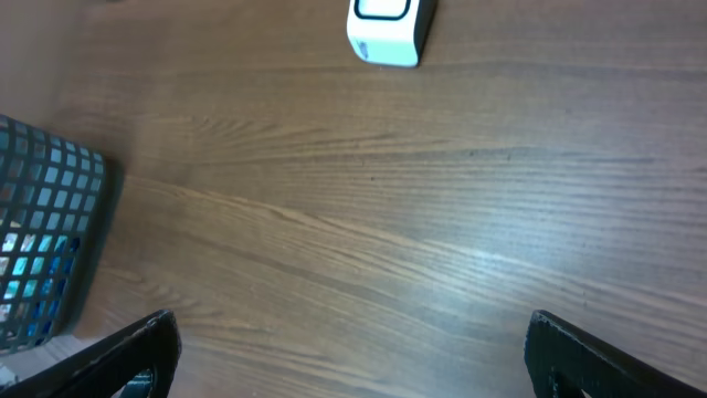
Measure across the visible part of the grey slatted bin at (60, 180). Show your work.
True size ≈ 33.7 cm
Edge pixels: (60, 138), (60, 332)
Apparent size = 332 - 138 = 194 px
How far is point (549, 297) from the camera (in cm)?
35.0
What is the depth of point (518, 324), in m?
0.36
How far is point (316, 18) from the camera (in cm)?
54.9
